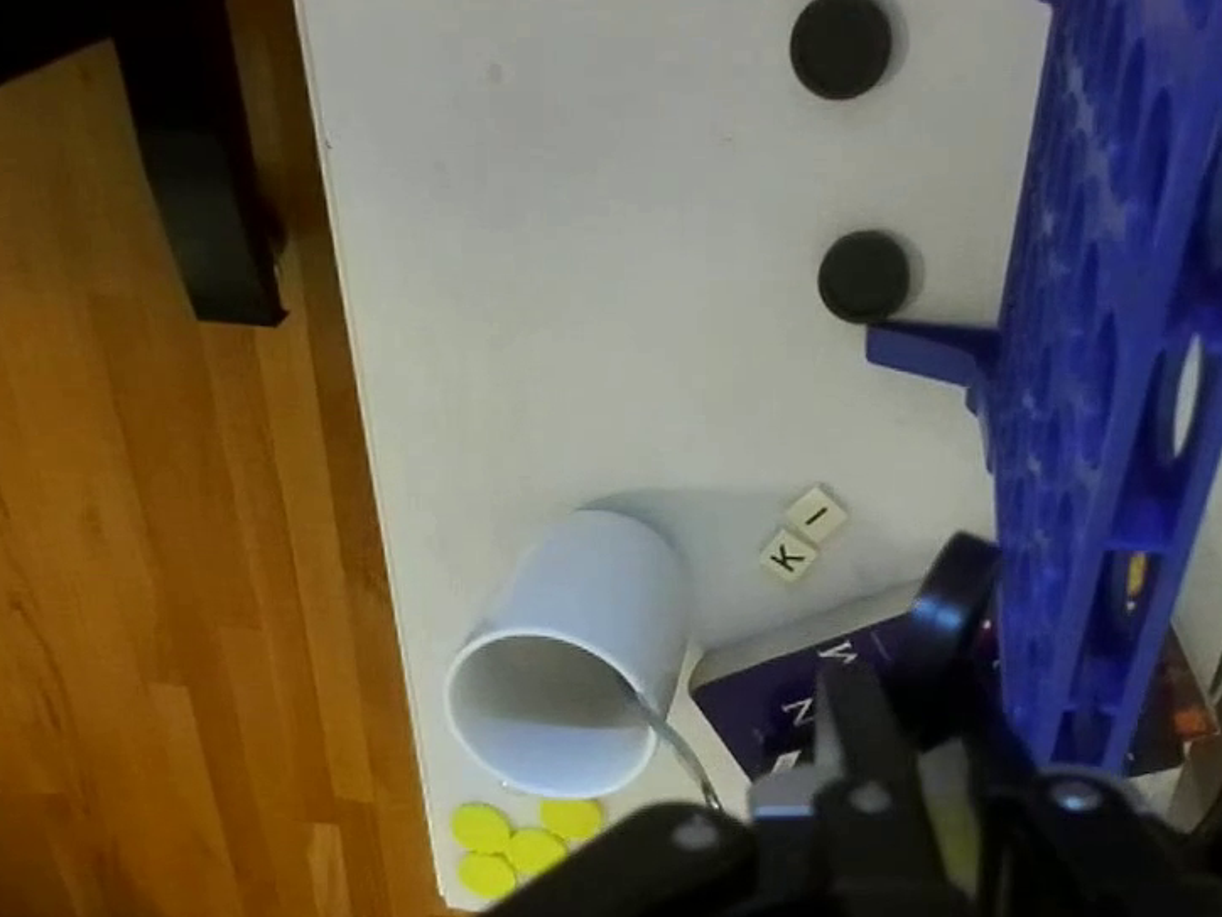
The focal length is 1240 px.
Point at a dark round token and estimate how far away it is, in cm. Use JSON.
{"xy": [839, 31], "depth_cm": 38.6}
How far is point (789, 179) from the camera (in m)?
0.420
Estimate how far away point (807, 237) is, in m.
0.430
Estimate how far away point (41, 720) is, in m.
1.596
